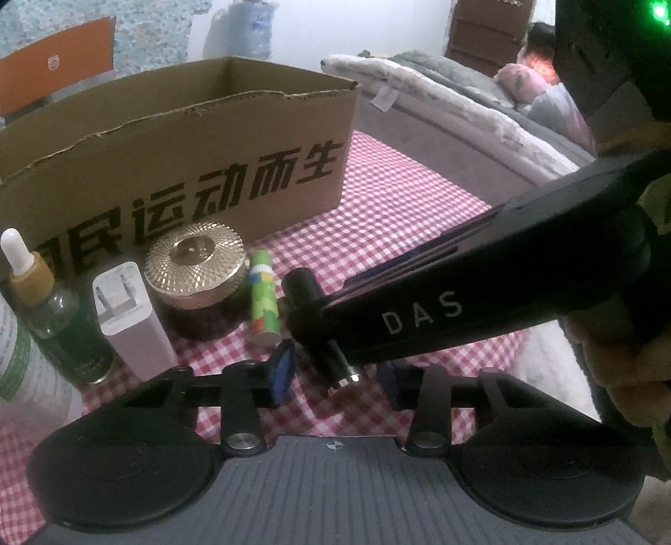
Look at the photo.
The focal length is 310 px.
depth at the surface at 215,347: 161 mm
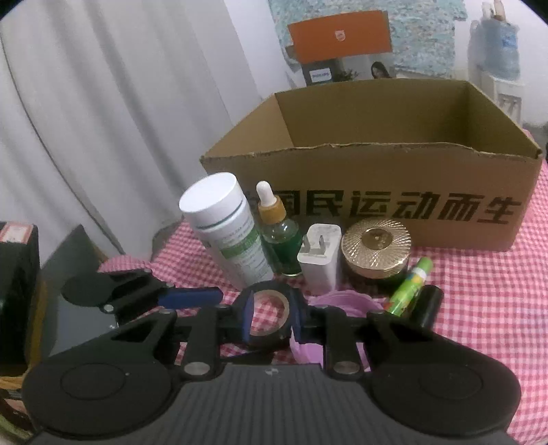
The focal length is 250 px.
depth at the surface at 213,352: 63 mm
